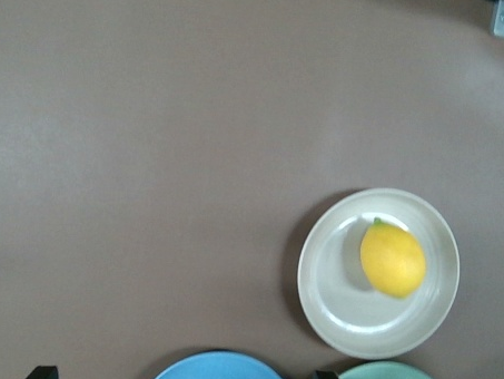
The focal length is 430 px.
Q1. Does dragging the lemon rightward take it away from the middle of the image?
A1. yes

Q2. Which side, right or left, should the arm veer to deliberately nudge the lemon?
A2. right

